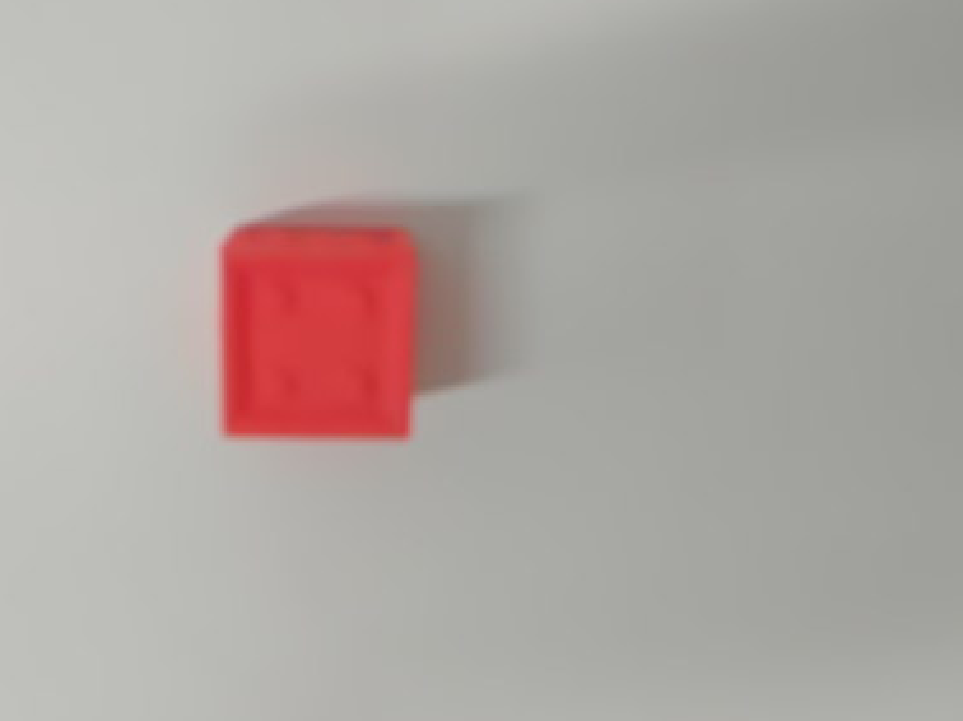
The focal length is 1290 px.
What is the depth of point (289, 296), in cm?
35.4
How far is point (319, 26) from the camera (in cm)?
38.1
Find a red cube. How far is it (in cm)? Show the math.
Pixel: (314, 299)
Endpoints: (225, 332), (413, 332)
Span in the image = 413 - 225 = 188 px
Actual span ≈ 5.2 cm
Distance = focal length * actual span / span in the image = 1290 * 5.2 / 188 = 35.7 cm
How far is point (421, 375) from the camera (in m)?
0.410
